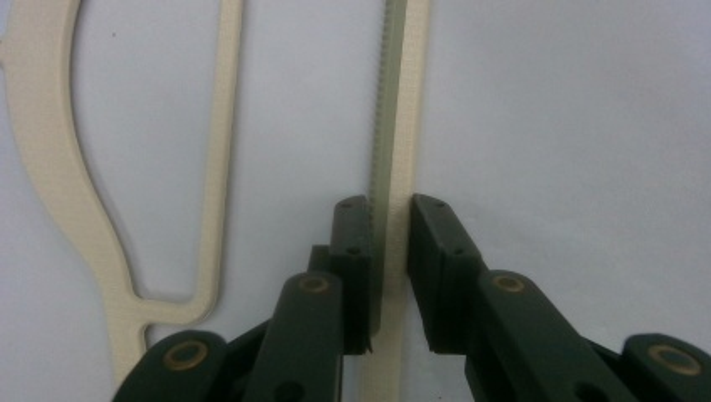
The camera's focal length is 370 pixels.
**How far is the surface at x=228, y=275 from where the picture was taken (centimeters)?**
11.2

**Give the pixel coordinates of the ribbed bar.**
x=394, y=126

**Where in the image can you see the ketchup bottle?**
No ketchup bottle in view

